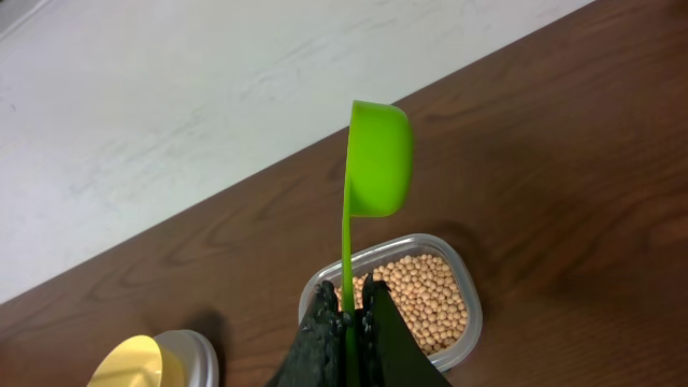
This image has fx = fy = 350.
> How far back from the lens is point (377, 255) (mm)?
Approximately 341mm.
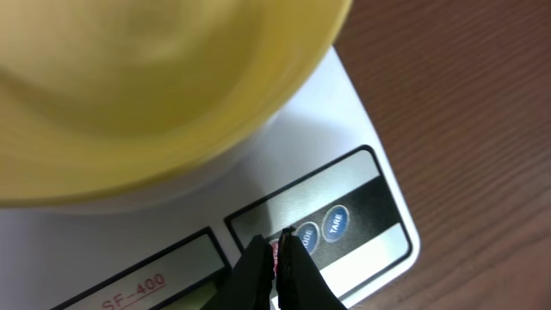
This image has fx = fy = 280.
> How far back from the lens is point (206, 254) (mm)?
Approximately 105mm.
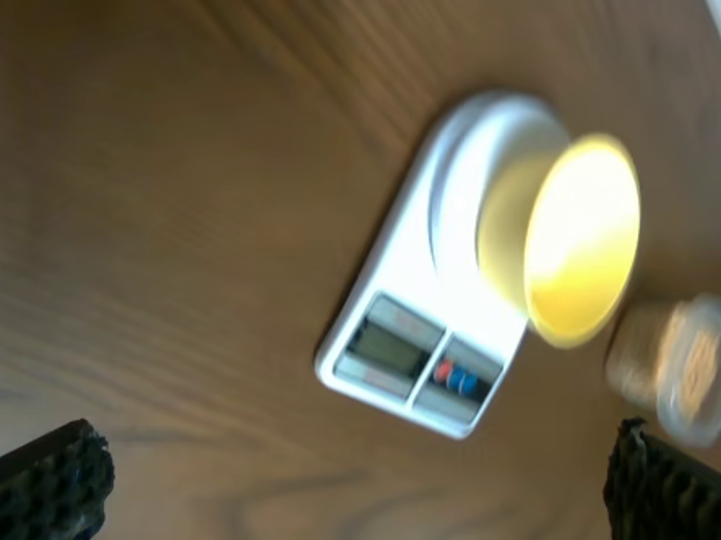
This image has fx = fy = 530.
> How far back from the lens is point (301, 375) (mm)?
Approximately 308mm.
